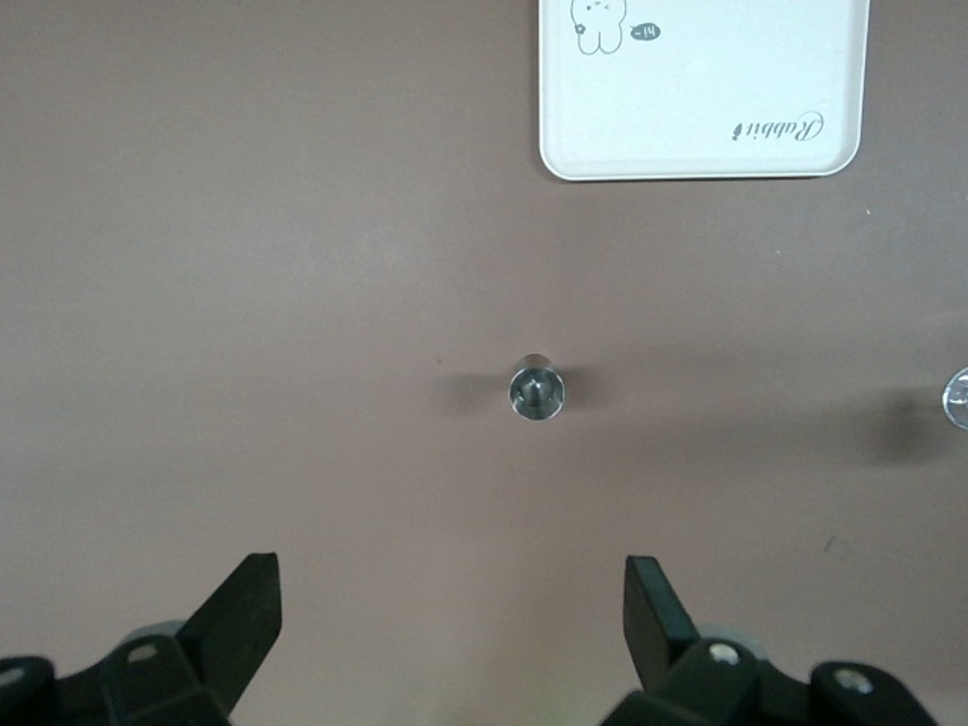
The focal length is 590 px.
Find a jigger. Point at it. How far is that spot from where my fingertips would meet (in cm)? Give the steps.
Where the fingertips would meet: pixel (451, 591), depth ≈ 16.4 cm
Jigger: pixel (534, 390), depth ≈ 51.2 cm
Ahead = object depth − fingertip depth = 51.2 − 16.4 = 34.8 cm
Right of the fingertips ≈ 5.0 cm
Down from the fingertips ≈ -4.4 cm
Total distance = √(ahead² + right² + down²) = √(34.8² + 5.0² + (-4.4)²) = 35.4 cm
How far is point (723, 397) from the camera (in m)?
0.610
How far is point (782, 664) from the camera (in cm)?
64.5
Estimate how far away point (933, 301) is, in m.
0.588
